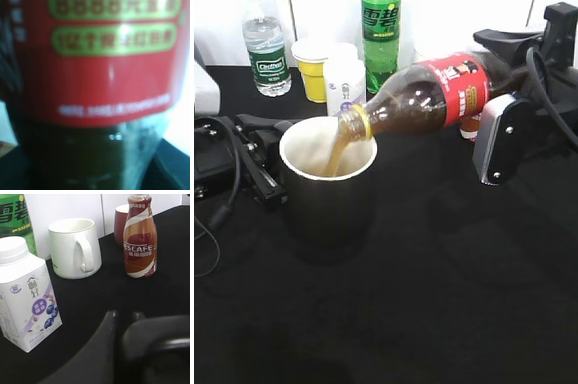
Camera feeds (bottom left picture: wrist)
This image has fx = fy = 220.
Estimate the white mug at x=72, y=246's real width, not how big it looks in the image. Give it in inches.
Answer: roughly 3.4 in
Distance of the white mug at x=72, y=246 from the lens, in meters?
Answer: 0.370 m or so.
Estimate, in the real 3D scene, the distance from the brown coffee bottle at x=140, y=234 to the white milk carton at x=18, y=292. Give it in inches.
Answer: Approximately 7.9 in.
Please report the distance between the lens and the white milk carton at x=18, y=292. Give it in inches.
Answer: The depth is 8.8 in.
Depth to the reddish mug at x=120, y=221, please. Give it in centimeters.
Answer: It's roughly 48.3 cm from the lens.
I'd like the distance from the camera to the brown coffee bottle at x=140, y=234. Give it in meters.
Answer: I'd estimate 0.350 m.
